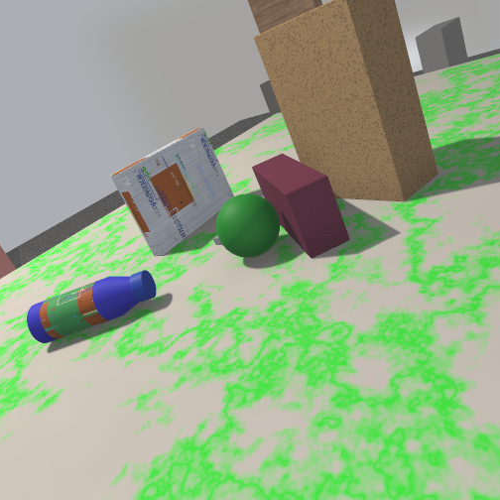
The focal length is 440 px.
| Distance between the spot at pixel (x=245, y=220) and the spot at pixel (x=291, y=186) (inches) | 2.3 in |
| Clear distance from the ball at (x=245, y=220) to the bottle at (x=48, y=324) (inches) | 3.2 in |
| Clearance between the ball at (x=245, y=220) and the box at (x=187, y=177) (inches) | 5.3 in |
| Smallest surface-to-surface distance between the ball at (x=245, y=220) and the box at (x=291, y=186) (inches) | 0.2 in |
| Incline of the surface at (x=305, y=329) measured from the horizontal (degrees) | 0 deg |
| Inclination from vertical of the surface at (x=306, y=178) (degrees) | 90 deg |
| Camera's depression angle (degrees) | 23 deg |
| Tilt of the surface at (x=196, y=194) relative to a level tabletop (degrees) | 90 deg |
